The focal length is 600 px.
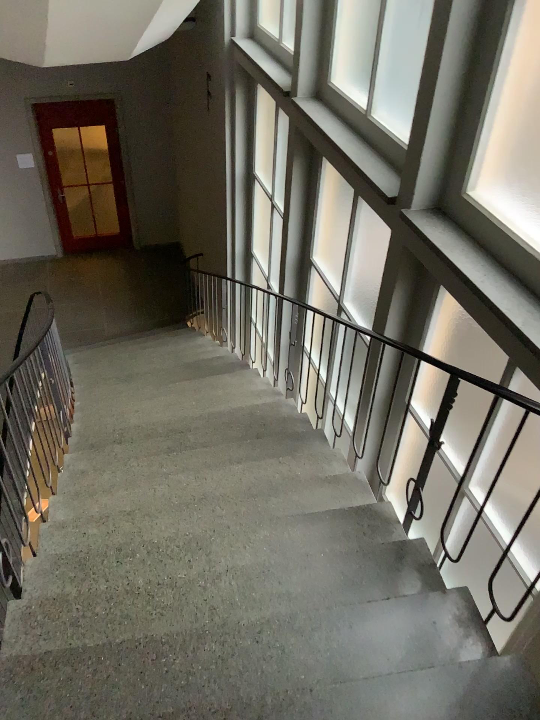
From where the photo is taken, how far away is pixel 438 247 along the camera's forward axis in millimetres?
2551

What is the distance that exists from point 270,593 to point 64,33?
4380 mm

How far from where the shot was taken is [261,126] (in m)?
4.91

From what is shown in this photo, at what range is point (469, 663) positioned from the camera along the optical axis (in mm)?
1782

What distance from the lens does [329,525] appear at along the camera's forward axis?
2.67m

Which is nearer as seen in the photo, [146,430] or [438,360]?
[438,360]

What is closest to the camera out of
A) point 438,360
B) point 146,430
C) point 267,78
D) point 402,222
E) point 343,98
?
point 402,222

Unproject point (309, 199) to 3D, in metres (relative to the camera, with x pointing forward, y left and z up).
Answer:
(4.38, -0.30, 1.12)

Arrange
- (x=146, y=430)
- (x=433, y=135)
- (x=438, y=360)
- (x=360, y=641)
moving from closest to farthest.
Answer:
(x=360, y=641) → (x=433, y=135) → (x=438, y=360) → (x=146, y=430)

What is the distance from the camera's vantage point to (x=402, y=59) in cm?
303

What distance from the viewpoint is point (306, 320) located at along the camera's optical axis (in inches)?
167

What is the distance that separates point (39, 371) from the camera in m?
2.94

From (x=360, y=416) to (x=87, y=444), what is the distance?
186cm

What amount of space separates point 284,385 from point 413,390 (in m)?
1.52

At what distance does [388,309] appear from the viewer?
3.13 m

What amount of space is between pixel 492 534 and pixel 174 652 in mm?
1233

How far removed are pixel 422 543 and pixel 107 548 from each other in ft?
4.37

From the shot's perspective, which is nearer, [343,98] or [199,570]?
[199,570]

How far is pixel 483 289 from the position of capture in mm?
2305

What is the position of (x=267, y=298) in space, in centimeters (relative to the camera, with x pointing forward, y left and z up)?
(485, 1, 44)

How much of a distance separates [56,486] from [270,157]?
298 cm

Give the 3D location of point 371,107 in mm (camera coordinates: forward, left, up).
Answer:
(3369, -577, 1382)
